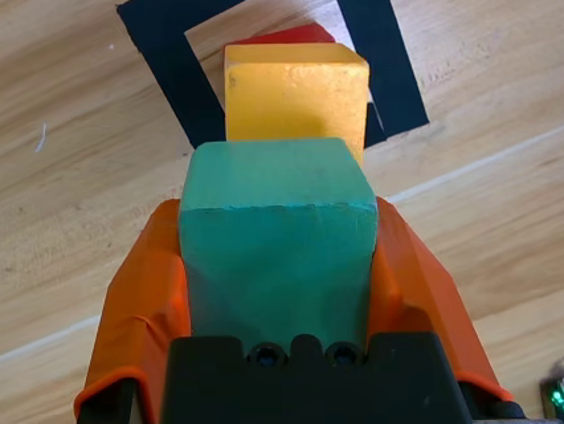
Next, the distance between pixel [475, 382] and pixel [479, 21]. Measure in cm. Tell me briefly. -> A straight line from pixel [475, 382] to pixel [479, 21] would be 17.8 cm long.
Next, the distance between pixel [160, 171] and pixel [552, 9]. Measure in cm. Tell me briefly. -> A straight line from pixel [160, 171] to pixel [552, 9] would be 18.2 cm long.
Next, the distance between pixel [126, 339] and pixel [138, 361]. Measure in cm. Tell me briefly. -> A straight line from pixel [126, 339] to pixel [138, 361] would be 0.6 cm long.
